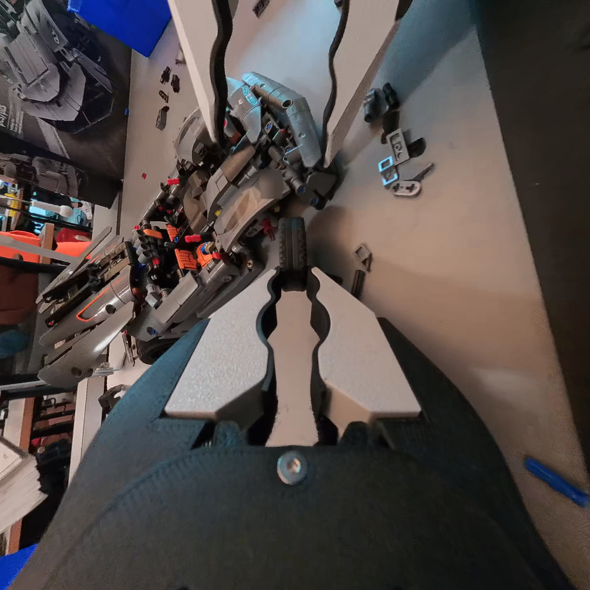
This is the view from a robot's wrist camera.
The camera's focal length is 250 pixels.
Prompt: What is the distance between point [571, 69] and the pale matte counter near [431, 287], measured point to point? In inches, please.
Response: 3.4 inches

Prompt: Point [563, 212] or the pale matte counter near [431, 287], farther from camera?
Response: the pale matte counter near [431, 287]

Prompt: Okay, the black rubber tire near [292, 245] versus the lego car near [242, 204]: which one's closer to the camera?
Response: the black rubber tire

